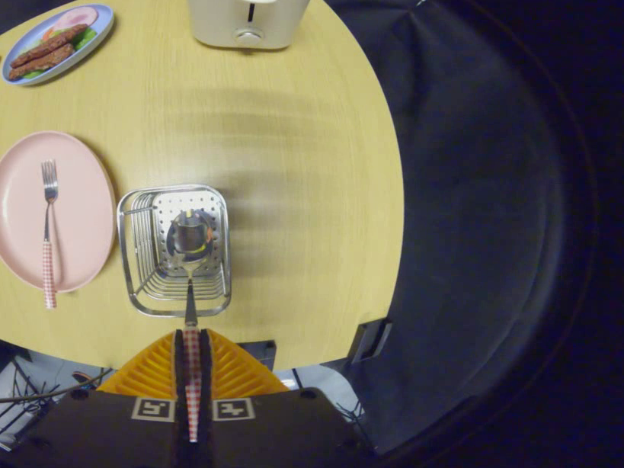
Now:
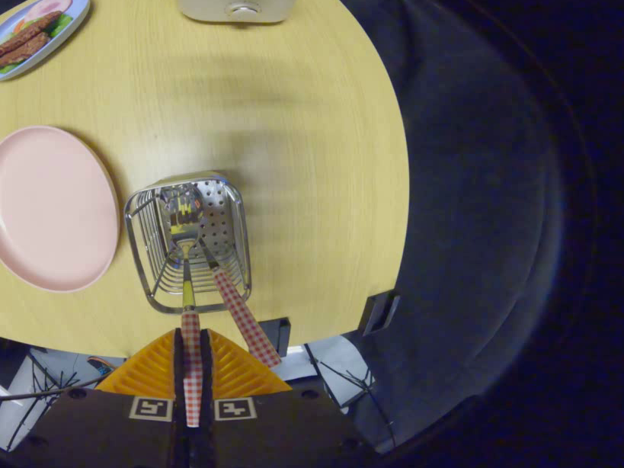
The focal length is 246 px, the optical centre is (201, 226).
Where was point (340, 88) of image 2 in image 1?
[339, 114]
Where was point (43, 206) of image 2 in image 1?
[46, 208]
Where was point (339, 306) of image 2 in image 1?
[328, 332]
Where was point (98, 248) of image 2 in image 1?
[92, 252]
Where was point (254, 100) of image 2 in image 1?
[253, 124]
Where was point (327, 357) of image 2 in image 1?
hidden
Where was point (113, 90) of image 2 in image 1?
[125, 106]
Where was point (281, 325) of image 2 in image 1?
[267, 347]
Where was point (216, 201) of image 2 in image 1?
[209, 217]
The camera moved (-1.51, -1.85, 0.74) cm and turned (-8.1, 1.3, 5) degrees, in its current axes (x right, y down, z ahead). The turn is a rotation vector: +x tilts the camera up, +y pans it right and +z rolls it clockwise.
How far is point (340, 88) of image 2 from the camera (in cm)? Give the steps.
In image 1: (339, 114)
Lens distortion: too large to triangulate
Estimated depth: about 20.9 cm
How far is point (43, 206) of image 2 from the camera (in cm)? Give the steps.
In image 1: (46, 208)
Lens distortion: too large to triangulate
Estimated depth: about 24.6 cm
